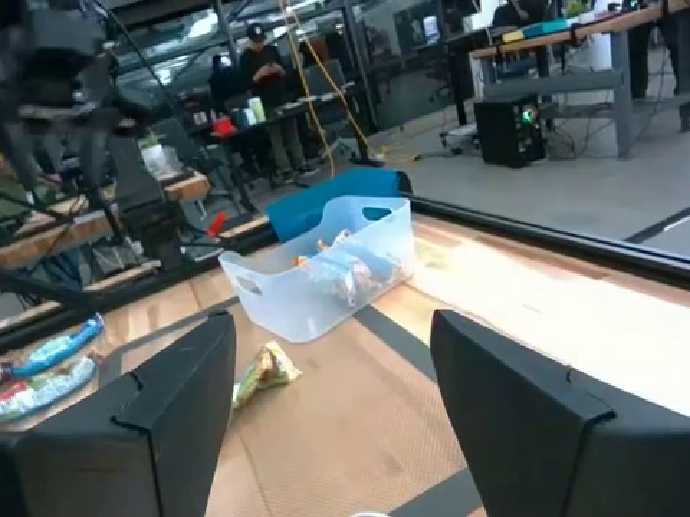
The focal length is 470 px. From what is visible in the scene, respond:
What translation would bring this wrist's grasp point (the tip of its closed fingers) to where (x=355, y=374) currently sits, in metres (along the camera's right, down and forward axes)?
(0.009, 0.080, 0.290)

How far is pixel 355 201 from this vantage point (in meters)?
0.601

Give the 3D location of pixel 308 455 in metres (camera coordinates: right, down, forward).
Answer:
(-0.026, 0.138, 0.326)

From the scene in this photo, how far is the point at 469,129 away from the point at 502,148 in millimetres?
872

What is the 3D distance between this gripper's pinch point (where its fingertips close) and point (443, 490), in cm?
21.3

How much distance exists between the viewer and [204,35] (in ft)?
13.367

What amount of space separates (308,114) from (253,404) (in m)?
4.464

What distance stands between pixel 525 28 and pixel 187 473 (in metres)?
3.917

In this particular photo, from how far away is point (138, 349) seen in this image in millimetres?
543

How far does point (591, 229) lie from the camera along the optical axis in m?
2.343

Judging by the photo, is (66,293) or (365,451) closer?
(365,451)

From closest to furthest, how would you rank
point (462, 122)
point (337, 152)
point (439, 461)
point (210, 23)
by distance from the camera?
1. point (439, 461)
2. point (210, 23)
3. point (462, 122)
4. point (337, 152)

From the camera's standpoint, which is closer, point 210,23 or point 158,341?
point 158,341

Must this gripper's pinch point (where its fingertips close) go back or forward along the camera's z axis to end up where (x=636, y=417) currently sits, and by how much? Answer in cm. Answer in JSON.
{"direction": "back", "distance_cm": 4.5}

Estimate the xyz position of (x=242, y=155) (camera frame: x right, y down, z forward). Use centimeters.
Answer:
(-100.6, -100.2, 448.3)

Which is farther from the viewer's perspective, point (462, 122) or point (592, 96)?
point (462, 122)

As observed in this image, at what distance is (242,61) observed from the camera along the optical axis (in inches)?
164.12

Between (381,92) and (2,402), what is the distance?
5313mm

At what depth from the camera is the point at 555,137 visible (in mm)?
3545

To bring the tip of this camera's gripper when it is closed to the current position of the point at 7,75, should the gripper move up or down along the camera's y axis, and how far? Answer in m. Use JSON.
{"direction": "up", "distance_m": 0.172}

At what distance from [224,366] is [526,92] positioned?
3715mm

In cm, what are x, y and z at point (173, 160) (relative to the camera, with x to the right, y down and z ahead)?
(-79.9, -45.8, 210.3)

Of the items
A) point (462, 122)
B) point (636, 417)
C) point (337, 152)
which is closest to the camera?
point (636, 417)

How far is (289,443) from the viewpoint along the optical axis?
0.342 metres

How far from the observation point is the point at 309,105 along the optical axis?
4.463m

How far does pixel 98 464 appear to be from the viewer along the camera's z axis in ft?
0.145

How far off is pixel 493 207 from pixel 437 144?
207.2 cm
